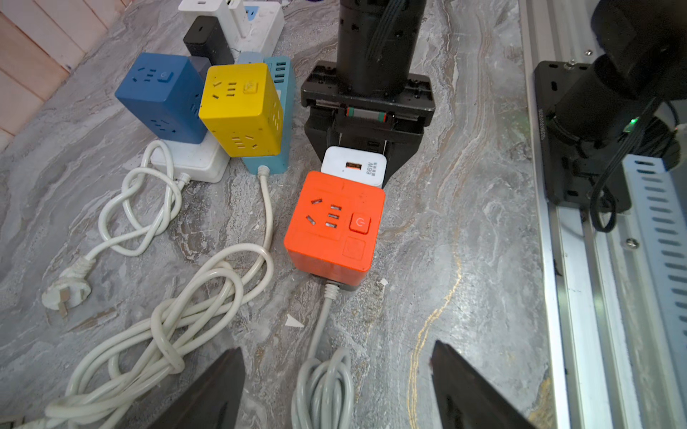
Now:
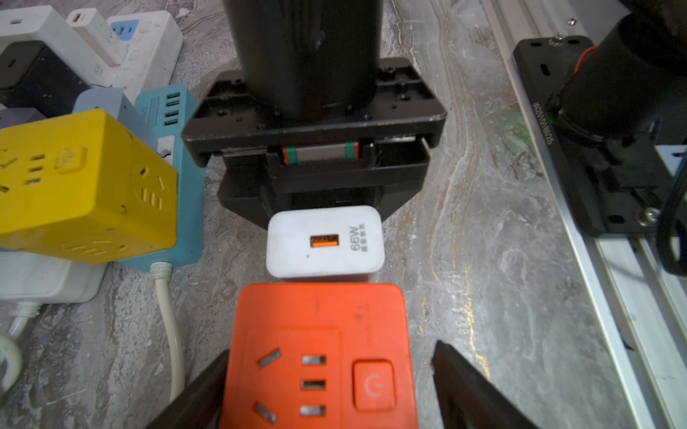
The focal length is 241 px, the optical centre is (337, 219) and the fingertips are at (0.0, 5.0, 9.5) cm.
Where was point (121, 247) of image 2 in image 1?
[254, 146]
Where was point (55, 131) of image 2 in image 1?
[242, 71]
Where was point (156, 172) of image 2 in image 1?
[277, 107]
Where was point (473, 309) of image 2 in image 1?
[459, 231]
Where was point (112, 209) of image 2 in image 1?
[265, 118]
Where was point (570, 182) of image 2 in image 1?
[547, 165]
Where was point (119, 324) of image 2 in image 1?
[233, 199]
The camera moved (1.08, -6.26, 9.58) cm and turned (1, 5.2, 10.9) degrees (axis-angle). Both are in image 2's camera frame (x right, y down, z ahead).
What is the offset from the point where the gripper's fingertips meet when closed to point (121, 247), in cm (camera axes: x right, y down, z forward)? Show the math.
In image 1: (254, 146)
Lens distortion: small
Corrected for the turn = (254, 146) rotated by (-1, -5.2, -10.9) degrees = (217, 167)
Disparity in x = 217 − 121 = 96 px
Pixels from centre = 217 − 337 = -120 px
Depth = (focal length × move right − pixels from centre × move ahead) ÷ disparity = (241 × 1.08 − (-120) × 9.58) ÷ 96 = (260.28 − (-1149.6)) ÷ 96 = 1409.88 ÷ 96 = 14.7 cm
Right of the camera = (x − centre x) × depth ÷ focal length = (121 − 337) × 14.7 ÷ 241 = -13.2 cm
Down from the camera = (y − centre y) × depth ÷ focal length = (247 − 219) × 14.7 ÷ 241 = 1.7 cm
Offset = (right, down, depth) − fingertips = (-13.2, 1.7, 14.7) − (0.0, 5.0, 9.5) = (-13.2, -3.3, 5.2) cm
Between the fingers? no
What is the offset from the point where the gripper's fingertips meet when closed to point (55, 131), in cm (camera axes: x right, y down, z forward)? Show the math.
In image 1: (242, 71)
Lens distortion: small
Corrected for the turn = (242, 71) rotated by (-1, -5.2, -10.9) degrees = (190, 93)
Disparity in x = 190 − 55 = 135 px
Pixels from centre = 190 − 337 = -147 px
Depth = (focal length × move right − pixels from centre × move ahead) ÷ disparity = (241 × 1.08 − (-147) × 9.58) ÷ 135 = (260.28 − (-1408.26)) ÷ 135 = 1668.54 ÷ 135 = 12.4 cm
Right of the camera ≈ -14.6 cm
Down from the camera ≈ -4.3 cm
Offset = (right, down, depth) − fingertips = (-14.6, -4.3, 12.4) − (0.0, 5.0, 9.5) = (-14.6, -9.3, 2.9) cm
Between the fingers? no
